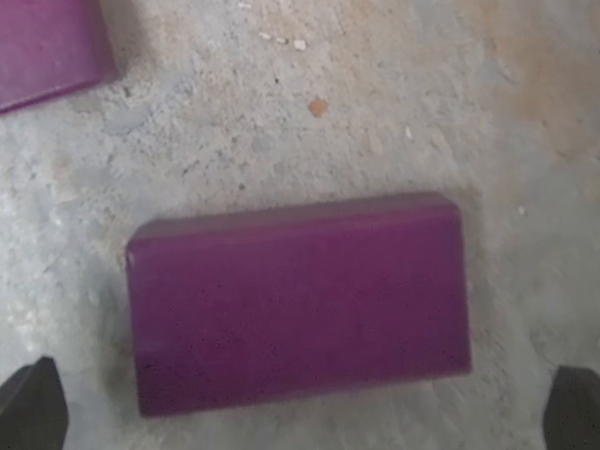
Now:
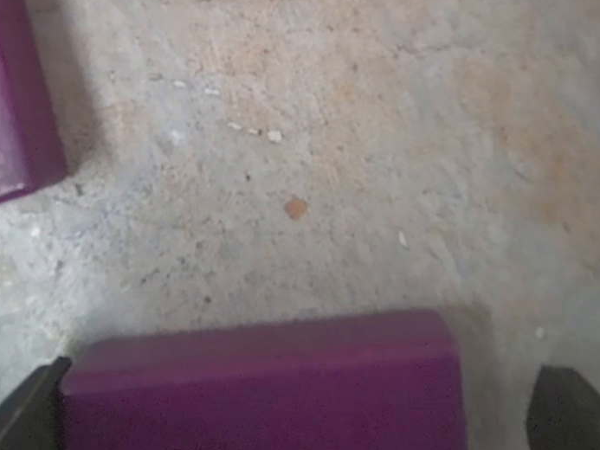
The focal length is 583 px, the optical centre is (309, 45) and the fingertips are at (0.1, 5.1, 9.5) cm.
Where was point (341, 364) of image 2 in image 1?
[365, 225]
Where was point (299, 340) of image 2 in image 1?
[327, 211]
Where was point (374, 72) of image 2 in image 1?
out of view
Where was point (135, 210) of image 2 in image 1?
[177, 110]
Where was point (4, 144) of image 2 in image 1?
[74, 43]
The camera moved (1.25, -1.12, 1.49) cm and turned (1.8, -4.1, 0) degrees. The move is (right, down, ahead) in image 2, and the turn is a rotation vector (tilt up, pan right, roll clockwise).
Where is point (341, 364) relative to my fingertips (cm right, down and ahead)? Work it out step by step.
Match in image 1: (365, 225)
Lens distortion: small
Corrected for the turn = (365, 225) rotated by (-1.8, 4.1, 0) degrees = (408, 247)
Shift in y = 247 - 364 = -117 px
Pixels from centre = 247 - 45 = 202 px
Depth = (focal length * move down - pixels from centre * move ahead) / shift = (583 * (-1.12) - 202 * 1.49) / (-117) = (-652.96 - 300.98) / (-117) = -953.94 / (-117) = 8.2 cm
Right of the camera ≈ 0.5 cm
Down from the camera ≈ 4.2 cm
From the fingertips = (right, down, depth) - fingertips = (0.5, 4.2, 8.2) - (0.1, 5.1, 9.5) = (0.4, -0.9, -1.3) cm
Would the fingertips close on that exact spot? maybe
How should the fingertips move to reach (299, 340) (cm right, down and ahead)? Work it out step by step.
Match in image 1: (327, 211)
Lens distortion: small
Corrected for the turn = (327, 211) rotated by (-1.8, 4.1, 0) degrees = (369, 232)
Shift in y = 232 - 340 = -108 px
Pixels from centre = 232 - 45 = 187 px
Depth = (focal length * move down - pixels from centre * move ahead) / shift = (583 * (-1.12) - 187 * 1.49) / (-108) = (-652.96 - 278.63) / (-108) = -931.59 / (-108) = 8.6 cm
Right of the camera ≈ -0.1 cm
Down from the camera ≈ 4.1 cm
From the fingertips = (right, down, depth) - fingertips = (-0.1, 4.1, 8.6) - (0.1, 5.1, 9.5) = (-0.2, -1.0, -0.9) cm
Would the fingertips close on that exact spot? maybe
